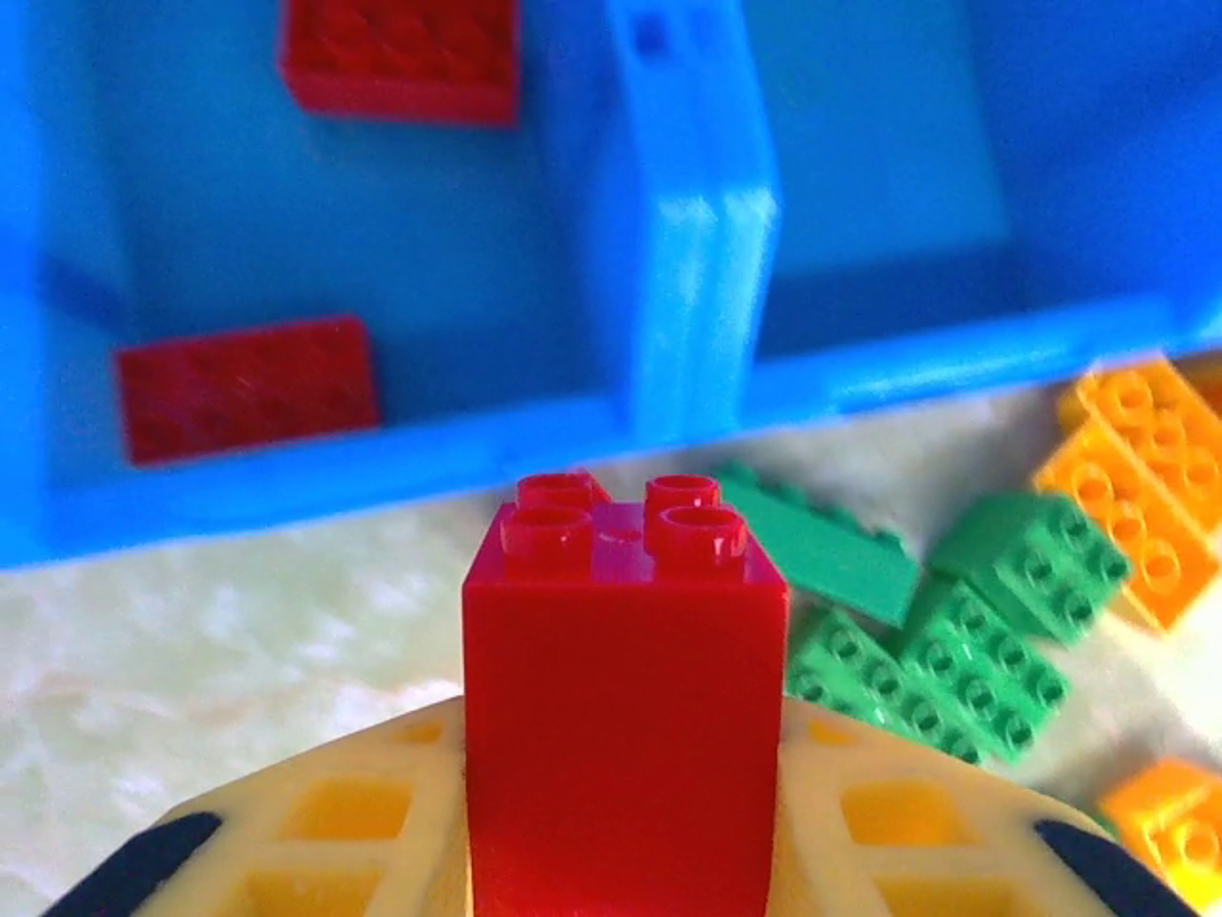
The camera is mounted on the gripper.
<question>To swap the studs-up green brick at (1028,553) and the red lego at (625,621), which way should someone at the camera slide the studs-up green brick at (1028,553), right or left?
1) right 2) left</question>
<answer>2)</answer>
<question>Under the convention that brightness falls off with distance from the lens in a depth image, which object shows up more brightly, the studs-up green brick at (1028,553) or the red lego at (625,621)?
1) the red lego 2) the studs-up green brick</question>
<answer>1)</answer>
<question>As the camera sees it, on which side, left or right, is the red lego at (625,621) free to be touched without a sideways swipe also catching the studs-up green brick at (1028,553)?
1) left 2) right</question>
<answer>1)</answer>
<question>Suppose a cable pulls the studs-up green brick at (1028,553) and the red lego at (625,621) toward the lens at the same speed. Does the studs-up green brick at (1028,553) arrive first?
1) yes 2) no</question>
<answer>2)</answer>
